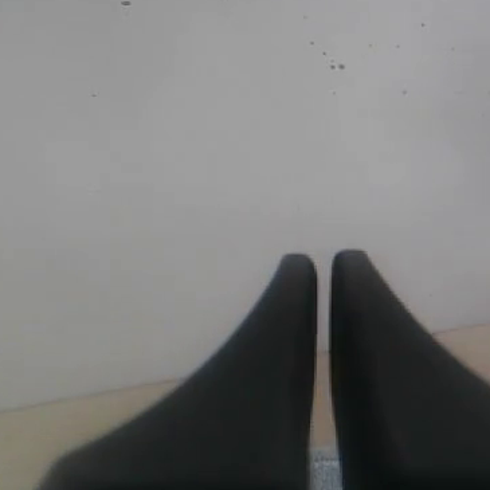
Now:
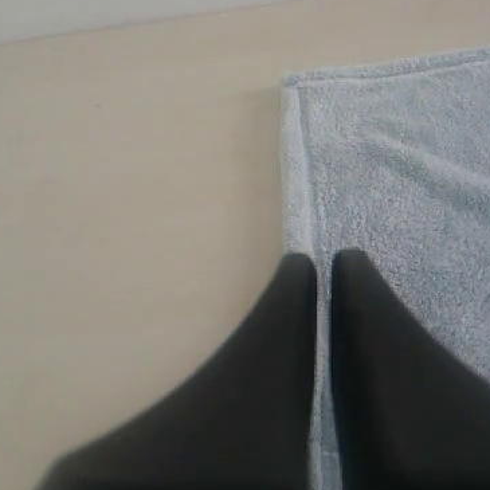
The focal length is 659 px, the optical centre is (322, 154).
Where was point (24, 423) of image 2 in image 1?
out of view
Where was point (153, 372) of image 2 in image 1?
out of view
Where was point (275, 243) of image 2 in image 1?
out of view
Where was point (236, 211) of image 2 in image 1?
out of view
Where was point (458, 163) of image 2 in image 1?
out of view
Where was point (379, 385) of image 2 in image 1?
on the gripper
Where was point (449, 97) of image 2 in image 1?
hidden
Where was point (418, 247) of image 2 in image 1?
out of view
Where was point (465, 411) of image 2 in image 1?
on the gripper
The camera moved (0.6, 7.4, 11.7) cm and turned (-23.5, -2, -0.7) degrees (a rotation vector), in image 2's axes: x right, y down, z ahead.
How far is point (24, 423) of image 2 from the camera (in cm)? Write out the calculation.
Match in image 1: out of view, so can't triangulate
Depth ≈ 31.9 cm
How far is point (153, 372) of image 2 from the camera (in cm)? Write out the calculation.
Match in image 1: out of view, so can't triangulate
Depth ≈ 33.1 cm
